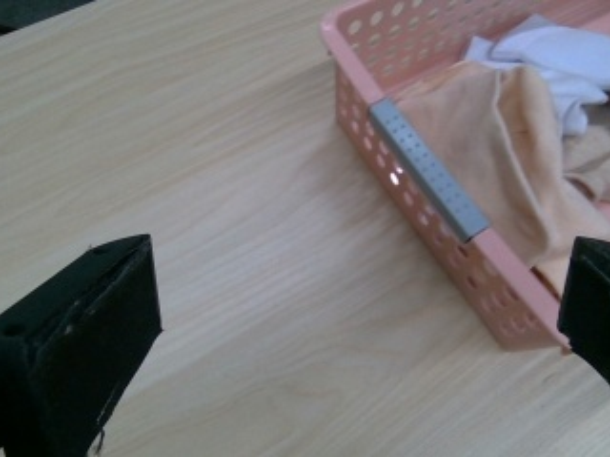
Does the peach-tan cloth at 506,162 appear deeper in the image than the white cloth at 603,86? No.
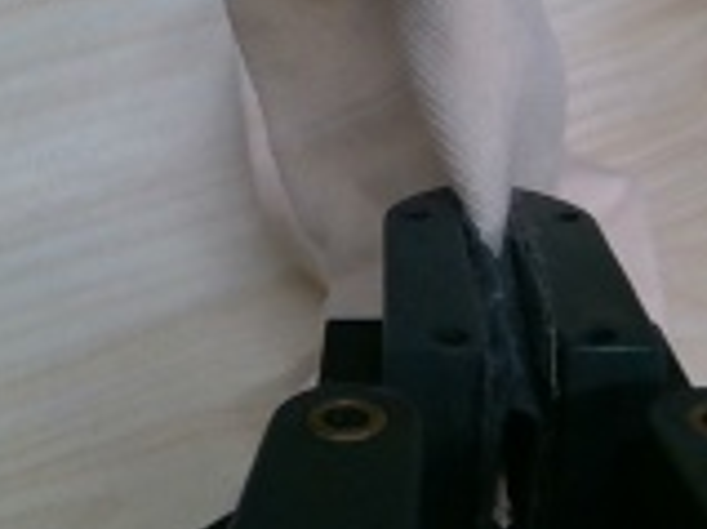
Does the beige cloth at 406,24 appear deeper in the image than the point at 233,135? No.
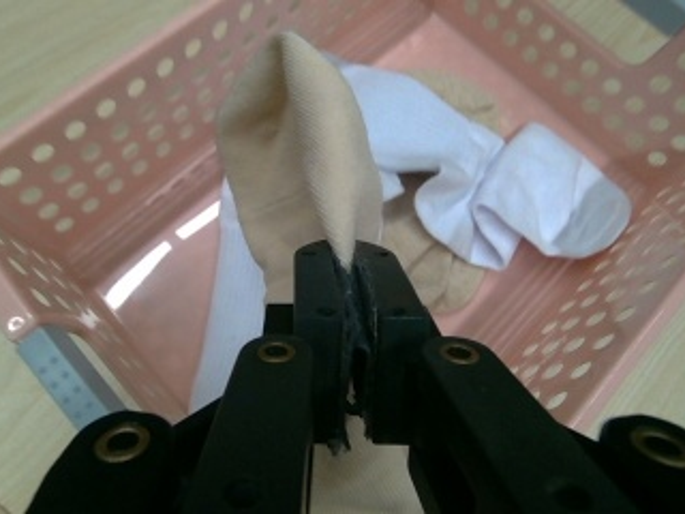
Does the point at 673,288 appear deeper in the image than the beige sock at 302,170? Yes.
